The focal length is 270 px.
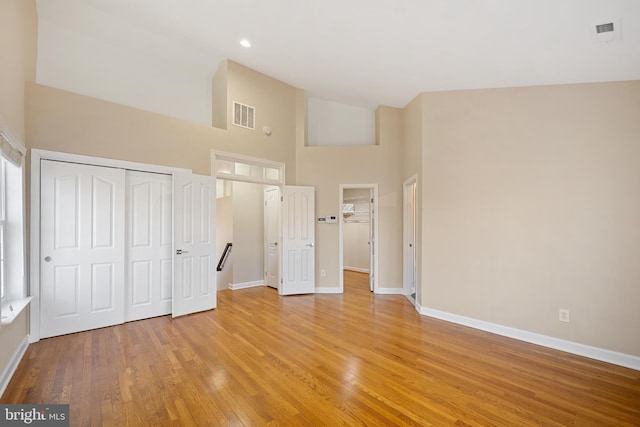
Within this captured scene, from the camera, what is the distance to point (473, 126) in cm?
365

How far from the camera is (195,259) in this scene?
4.00m

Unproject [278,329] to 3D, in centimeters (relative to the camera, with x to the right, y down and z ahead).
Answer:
(-52, 146, 340)

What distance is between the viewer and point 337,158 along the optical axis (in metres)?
5.32

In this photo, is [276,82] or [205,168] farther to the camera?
[276,82]

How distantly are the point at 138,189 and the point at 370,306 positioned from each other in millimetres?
3834

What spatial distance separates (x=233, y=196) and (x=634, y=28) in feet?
18.3

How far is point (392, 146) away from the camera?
518cm

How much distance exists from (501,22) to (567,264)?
2629 millimetres

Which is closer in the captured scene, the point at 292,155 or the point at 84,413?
the point at 84,413

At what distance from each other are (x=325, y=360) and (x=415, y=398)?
0.88 meters

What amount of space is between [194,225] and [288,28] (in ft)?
9.58

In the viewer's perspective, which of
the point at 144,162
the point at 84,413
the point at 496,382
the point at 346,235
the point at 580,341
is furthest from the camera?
the point at 346,235

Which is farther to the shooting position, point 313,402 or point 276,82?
point 276,82

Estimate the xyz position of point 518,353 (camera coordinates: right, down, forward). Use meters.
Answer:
(2.09, 1.47, 2.86)

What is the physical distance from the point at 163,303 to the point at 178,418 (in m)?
2.42

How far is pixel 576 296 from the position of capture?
295cm

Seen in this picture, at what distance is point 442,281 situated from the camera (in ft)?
12.7

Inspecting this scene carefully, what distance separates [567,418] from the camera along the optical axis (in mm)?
1890

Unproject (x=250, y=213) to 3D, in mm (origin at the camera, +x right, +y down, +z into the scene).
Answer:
(-1469, 0, 5730)

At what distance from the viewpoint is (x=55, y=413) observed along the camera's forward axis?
1861 mm

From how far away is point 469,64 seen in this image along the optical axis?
3217 mm

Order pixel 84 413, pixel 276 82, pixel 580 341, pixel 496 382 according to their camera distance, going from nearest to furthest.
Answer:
pixel 84 413 < pixel 496 382 < pixel 580 341 < pixel 276 82
